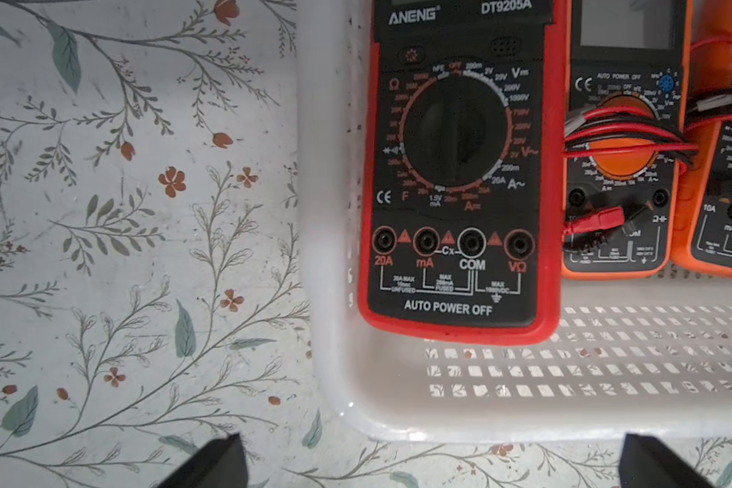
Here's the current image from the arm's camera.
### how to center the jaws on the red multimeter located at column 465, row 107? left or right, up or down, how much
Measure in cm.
Right 2 centimetres, up 5 centimetres.

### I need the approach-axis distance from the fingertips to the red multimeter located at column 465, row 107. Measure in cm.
11 centimetres.

